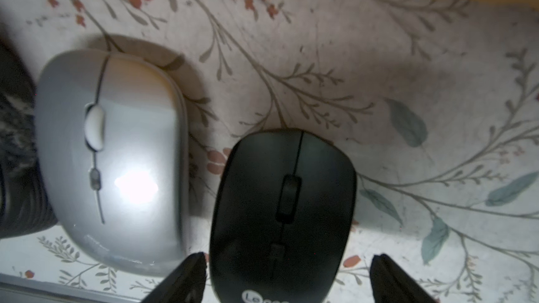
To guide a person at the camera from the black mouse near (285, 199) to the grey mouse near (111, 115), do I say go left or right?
left
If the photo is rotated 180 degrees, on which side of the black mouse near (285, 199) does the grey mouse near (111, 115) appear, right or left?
right
